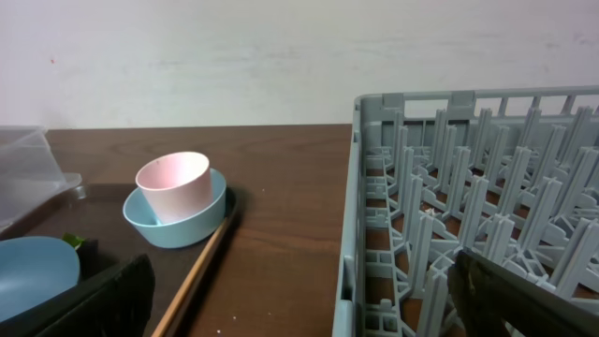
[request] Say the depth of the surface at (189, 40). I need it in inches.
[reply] I'd estimate 23.4 in.
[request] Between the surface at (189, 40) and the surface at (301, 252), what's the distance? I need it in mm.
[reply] It's about 483 mm.
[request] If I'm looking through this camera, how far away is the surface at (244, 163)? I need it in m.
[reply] Estimated at 0.512 m.
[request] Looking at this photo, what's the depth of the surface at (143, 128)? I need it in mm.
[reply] Depth: 708 mm.
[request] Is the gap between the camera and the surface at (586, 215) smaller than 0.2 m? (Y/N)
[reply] N
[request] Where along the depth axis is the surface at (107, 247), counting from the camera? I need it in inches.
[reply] 14.2 in.
